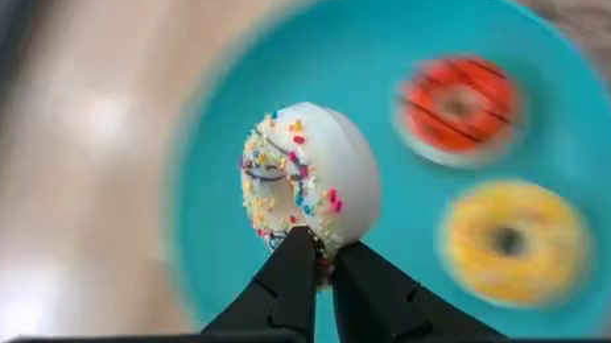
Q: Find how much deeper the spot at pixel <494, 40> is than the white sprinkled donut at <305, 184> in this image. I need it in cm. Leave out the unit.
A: 9.1
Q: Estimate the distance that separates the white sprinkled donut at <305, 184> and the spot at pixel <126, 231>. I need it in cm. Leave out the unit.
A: 19.5
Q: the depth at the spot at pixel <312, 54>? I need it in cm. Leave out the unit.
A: 23.0
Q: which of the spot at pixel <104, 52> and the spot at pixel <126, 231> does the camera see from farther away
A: spot at pixel <104, 52>
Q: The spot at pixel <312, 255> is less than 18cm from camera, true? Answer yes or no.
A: Yes.
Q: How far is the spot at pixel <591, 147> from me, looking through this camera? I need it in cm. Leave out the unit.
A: 17.2
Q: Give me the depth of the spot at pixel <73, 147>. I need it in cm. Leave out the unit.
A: 29.3
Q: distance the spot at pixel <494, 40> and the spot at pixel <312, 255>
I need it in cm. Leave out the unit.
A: 15.4
